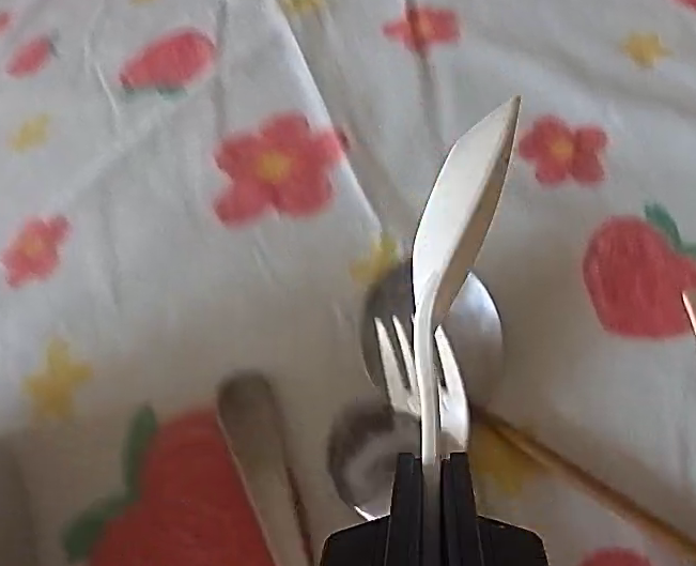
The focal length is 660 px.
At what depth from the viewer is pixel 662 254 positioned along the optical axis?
0.207m

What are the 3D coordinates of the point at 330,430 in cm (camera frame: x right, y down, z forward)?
(-0.6, 4.5, 19.7)

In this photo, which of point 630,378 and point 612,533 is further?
point 630,378

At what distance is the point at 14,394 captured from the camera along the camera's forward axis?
223 millimetres

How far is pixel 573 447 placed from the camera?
0.591 feet

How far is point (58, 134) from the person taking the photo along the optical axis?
0.292 meters

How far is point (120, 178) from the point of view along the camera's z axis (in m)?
0.267

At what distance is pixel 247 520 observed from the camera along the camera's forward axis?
18.6cm

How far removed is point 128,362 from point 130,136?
0.111m

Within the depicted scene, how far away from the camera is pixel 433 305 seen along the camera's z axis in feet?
0.480

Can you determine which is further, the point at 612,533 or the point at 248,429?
the point at 248,429

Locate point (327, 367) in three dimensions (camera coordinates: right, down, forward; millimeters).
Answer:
(-7, 27, 208)

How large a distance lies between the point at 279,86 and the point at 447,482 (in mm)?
213

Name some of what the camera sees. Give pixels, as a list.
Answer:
- slim cream spoon [461, 214]

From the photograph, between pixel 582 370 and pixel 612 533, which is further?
pixel 582 370

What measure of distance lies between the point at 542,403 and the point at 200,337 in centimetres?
11.5

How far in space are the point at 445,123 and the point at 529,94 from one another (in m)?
0.038

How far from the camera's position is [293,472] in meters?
0.192
